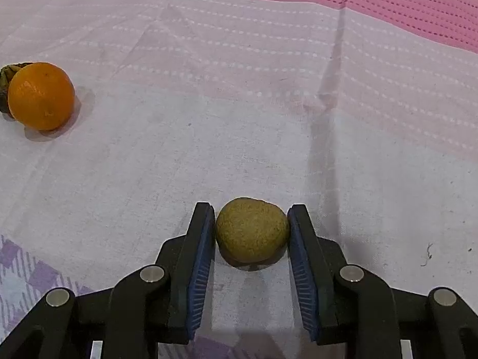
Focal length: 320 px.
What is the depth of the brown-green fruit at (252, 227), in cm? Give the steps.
Real size ~ 2.3 cm
Edge pixels: (252, 198), (252, 263)
Apparent size = 263 - 198 = 65 px
Depth = focal length * real size / apparent size = 320 * 2.3 / 65 = 11.3 cm
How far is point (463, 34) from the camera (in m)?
0.236
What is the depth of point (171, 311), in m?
0.067
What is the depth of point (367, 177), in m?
0.138
